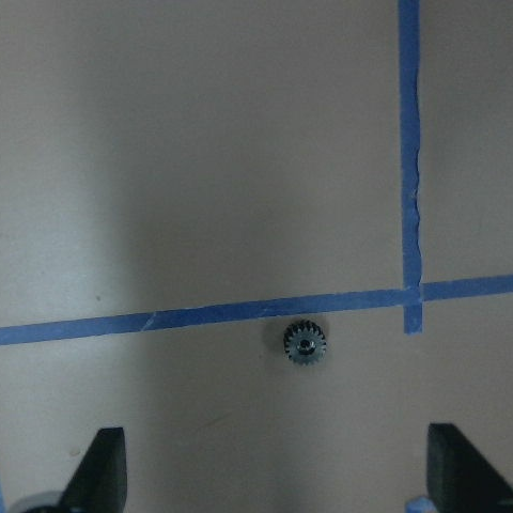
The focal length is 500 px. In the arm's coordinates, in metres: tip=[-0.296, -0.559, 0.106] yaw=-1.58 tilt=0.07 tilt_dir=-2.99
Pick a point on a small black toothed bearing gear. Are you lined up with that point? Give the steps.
Small black toothed bearing gear: pixel (304, 337)
Going straight down, the gripper lands at: (257, 330)
Error right in the picture ≈ 0.023 m
Error up in the picture ≈ -0.001 m
Picture right, in the arm's axes = (cos(yaw), sin(yaw)) = (cos(-1.58), sin(-1.58)) = (-0.009, -1.000)
Picture up, in the arm's axes = (-sin(yaw), cos(yaw)) = (1.000, -0.009)
Move = error right × picture right + error up × picture up = 0.023 × (-0.009, -1.000) + (-0.001) × (1.000, -0.009) = (-0.001, -0.023) m
Goal = tip + move = (-0.296, -0.559) + (-0.001, -0.023) = (-0.297, -0.582) m
Distance to move = √((-0.001)² + (-0.023)²) = 0.023 m
Lined up (within 0.02 m)? 0.023 ≥ 0.02, so no
